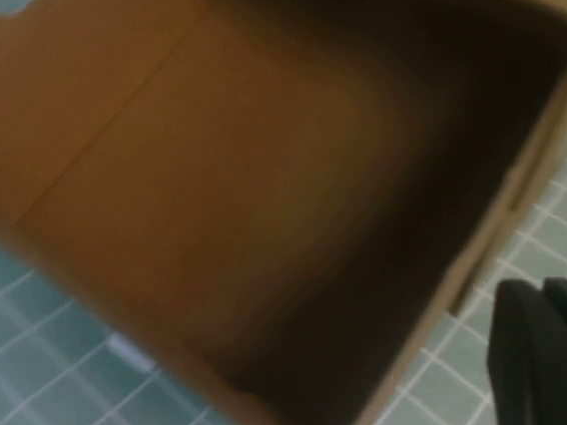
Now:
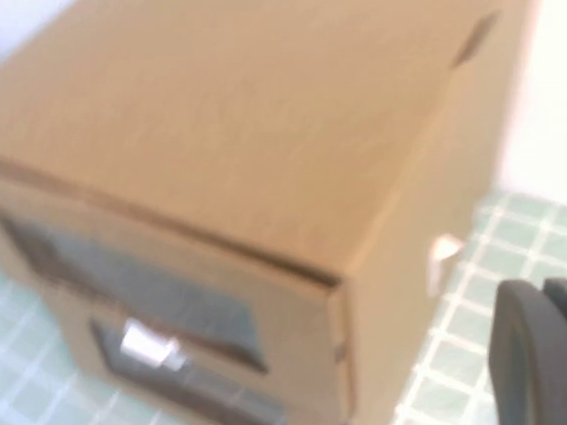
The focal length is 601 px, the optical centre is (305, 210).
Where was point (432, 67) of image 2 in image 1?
out of view
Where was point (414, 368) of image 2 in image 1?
[509, 240]
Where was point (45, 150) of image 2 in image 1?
out of view
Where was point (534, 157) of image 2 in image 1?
out of view
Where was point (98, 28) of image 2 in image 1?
out of view
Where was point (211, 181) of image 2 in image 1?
out of view
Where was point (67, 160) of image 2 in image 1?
out of view
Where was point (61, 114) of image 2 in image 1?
out of view
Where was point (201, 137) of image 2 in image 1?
out of view
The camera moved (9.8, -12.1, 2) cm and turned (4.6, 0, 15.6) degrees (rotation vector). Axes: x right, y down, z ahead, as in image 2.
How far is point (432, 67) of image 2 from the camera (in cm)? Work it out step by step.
Same point in image 1: out of view, so can't triangulate
Depth by eye ≈ 35.9 cm
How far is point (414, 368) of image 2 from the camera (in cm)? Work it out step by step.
Same point in image 1: (509, 240)
Lens distortion: small
Corrected for the turn = (509, 240) rotated by (-4.6, 0, -15.6) degrees = (517, 232)
Disparity in y = 232 - 368 = -136 px
Pixels from centre = 232 - 210 = 22 px
Depth = (focal length × move down - pixels from centre × move ahead) / disparity = (601 × (-12.1) - 22 × 2) / (-136) = (-7272.1 - 44) / (-136) = -7316.1 / (-136) = 53.8 cm
